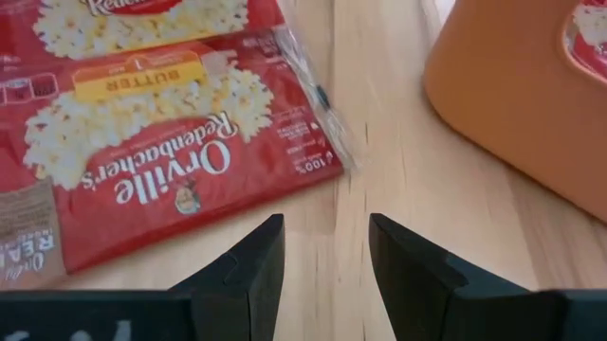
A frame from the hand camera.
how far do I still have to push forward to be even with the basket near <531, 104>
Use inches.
2.1
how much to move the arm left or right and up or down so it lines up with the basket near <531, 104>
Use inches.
3.9 right / 1.4 up
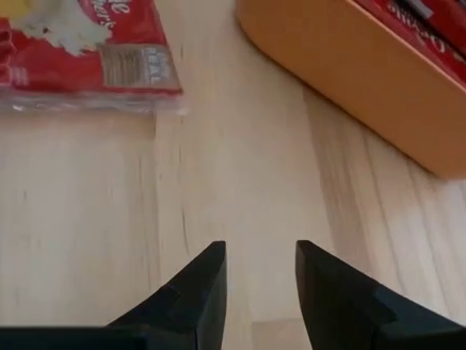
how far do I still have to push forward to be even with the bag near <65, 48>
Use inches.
4.3
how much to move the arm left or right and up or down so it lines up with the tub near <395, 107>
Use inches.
3.8 right / 1.2 up
